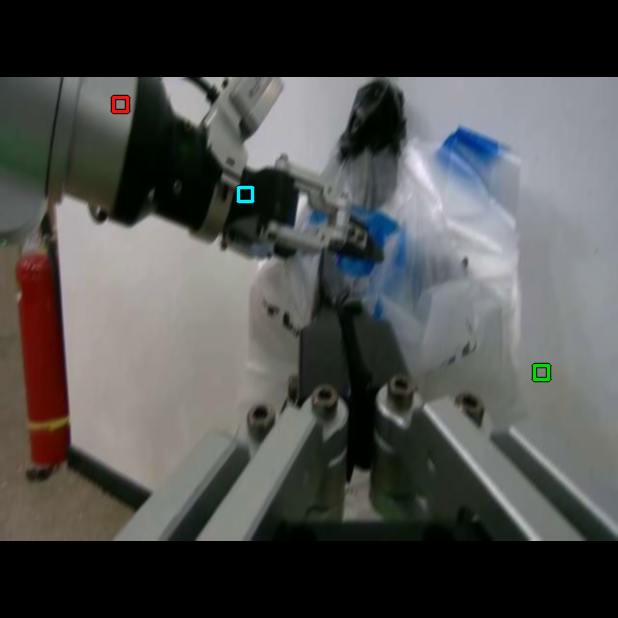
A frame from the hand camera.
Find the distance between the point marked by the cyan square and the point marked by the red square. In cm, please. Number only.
7.6
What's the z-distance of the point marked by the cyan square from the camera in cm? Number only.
20.5
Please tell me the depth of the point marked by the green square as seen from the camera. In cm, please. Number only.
36.1
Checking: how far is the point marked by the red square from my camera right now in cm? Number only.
15.7
